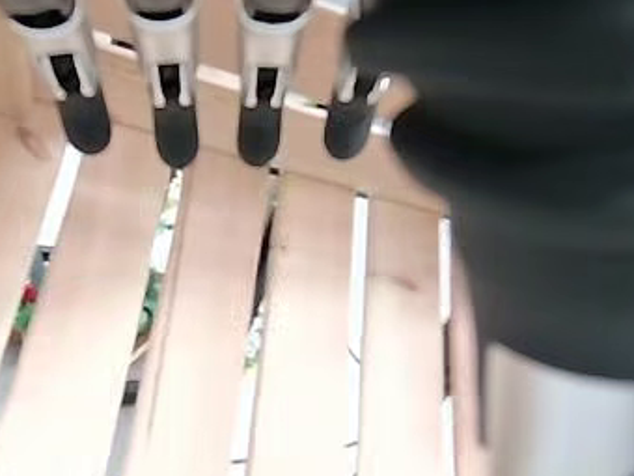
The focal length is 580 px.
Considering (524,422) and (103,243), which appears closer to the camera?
(524,422)

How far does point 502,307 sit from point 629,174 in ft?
0.091

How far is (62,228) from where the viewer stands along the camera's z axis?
327 millimetres

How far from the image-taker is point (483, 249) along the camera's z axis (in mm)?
83

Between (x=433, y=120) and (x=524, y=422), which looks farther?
(x=524, y=422)

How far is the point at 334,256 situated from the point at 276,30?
242 mm

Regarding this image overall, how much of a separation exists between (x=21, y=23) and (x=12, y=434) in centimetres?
21.4

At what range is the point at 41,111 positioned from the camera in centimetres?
34.3

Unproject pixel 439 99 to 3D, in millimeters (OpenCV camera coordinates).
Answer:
(14, -16, 75)

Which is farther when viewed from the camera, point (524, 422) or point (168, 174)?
point (168, 174)

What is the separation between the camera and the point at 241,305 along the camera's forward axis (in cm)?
34.8

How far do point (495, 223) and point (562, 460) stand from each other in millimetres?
53

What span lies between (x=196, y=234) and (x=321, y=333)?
0.324 feet

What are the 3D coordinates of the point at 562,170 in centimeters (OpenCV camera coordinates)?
(2.8, -0.7, 7.6)

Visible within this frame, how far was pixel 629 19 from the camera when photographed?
0.210 feet

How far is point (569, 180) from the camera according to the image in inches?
2.98

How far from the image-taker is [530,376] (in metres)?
0.098

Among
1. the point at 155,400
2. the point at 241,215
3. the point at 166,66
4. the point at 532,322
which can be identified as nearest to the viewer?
the point at 532,322

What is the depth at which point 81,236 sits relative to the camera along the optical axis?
12.96 inches

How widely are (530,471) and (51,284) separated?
10.76 inches

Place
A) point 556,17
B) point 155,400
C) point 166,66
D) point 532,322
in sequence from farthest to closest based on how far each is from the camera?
1. point 155,400
2. point 166,66
3. point 532,322
4. point 556,17

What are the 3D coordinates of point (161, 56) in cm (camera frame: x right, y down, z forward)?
(-4.6, -5.2, 17.8)

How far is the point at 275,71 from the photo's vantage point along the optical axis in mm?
173
